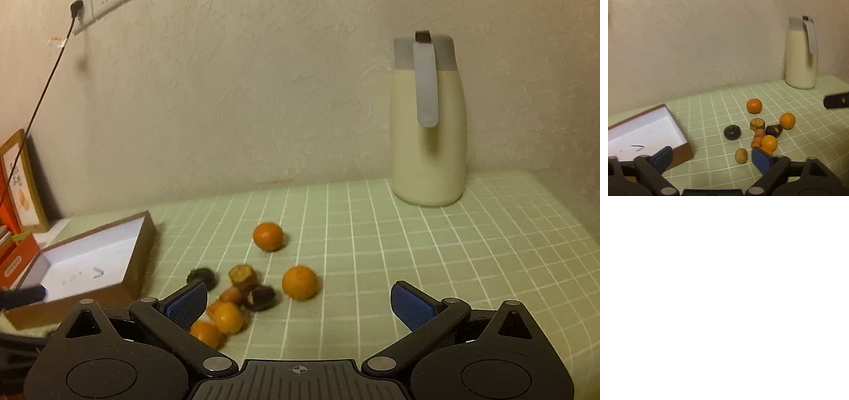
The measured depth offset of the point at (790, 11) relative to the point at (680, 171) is 260mm.
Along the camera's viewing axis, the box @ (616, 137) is 347mm out.
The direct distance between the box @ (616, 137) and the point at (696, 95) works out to 322mm.
